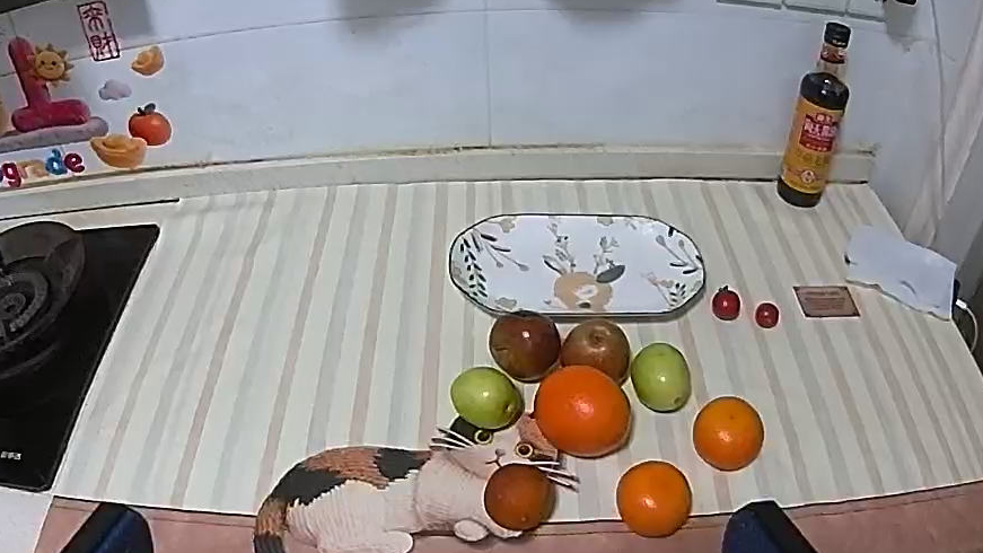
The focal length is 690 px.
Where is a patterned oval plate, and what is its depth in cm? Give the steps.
Location: (509, 263)
Opposite edges: (449, 265), (702, 265)
Apparent size = 702 - 449 = 253 px
Actual size ≈ 27.5 cm
Depth = focal length * actual size / apparent size = 690 * 27.5 / 253 = 75.0 cm
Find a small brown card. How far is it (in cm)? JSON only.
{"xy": [816, 298], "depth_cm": 69.4}
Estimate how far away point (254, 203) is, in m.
0.87
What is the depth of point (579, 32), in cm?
73.3
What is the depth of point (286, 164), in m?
0.87
